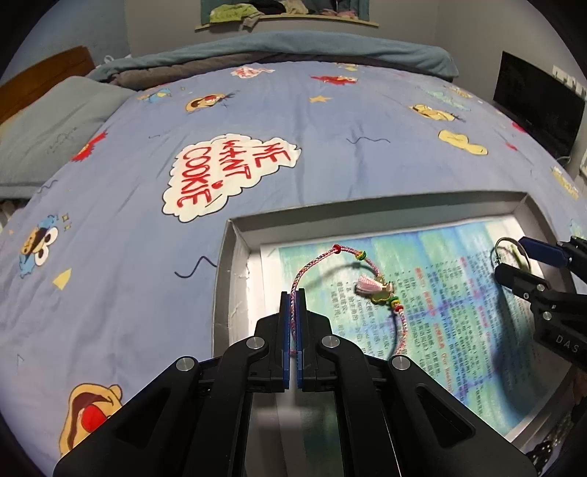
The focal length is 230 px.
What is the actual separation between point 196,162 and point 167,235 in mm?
109

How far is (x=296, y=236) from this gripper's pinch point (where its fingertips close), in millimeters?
44

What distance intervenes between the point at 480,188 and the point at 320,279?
237mm

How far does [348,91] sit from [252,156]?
0.344 meters

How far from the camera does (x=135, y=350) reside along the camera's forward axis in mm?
114

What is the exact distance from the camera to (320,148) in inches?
9.75

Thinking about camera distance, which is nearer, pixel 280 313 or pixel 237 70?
pixel 280 313

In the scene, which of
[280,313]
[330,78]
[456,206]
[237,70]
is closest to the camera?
[280,313]

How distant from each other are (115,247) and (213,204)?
10.9 centimetres

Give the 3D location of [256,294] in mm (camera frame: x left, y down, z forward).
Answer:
(24, 33, 140)

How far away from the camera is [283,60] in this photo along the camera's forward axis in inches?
28.50

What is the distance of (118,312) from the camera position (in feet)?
0.424

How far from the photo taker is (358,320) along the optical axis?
0.414ft

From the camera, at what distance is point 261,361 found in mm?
72

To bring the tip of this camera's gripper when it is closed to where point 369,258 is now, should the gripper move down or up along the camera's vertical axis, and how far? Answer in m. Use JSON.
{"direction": "up", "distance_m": 0.023}

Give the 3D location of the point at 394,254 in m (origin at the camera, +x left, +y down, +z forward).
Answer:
(-0.073, 0.009, 0.152)

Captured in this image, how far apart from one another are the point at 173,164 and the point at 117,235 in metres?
0.115

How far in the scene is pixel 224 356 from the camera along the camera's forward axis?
6.9 cm

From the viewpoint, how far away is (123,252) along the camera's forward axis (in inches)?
6.40

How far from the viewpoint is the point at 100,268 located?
151 millimetres

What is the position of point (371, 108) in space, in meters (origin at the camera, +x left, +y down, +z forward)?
(-0.144, -0.245, 0.345)

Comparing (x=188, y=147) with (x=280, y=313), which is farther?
(x=188, y=147)

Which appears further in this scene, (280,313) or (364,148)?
(364,148)

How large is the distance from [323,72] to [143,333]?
0.765 meters

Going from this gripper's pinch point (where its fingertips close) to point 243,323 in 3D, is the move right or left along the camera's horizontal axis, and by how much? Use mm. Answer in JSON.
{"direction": "left", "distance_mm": 29}

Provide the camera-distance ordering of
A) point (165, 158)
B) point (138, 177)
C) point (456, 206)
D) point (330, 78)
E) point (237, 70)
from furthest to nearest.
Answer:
point (237, 70) → point (330, 78) → point (165, 158) → point (138, 177) → point (456, 206)

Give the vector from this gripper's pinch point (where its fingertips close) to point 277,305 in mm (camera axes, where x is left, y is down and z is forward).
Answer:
(10, 4, 5)
